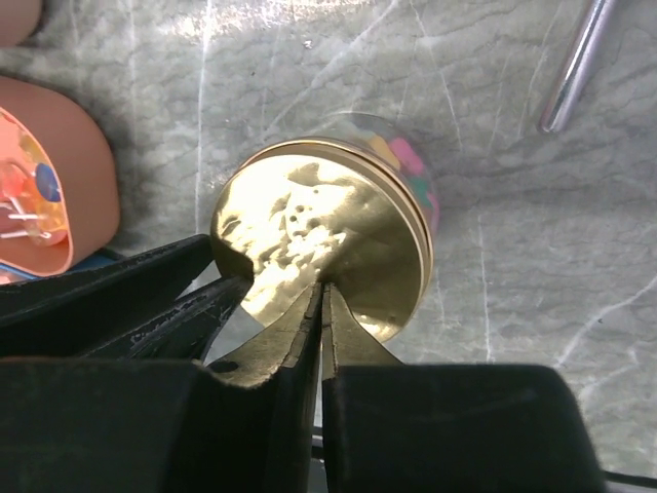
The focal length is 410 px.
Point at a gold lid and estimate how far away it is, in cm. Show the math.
Position in the image: (306, 210)
Opposite edges: (212, 223), (429, 250)
Size in the image = √((429 - 212)² + (250 - 223)²) = 219 px
True size ≈ 8.1 cm
Depth = focal length × true size / size in the image = 410 × 8.1 / 219 = 15.2 cm
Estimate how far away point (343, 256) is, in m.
0.14
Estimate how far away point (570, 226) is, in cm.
17.9
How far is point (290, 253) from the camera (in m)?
0.15
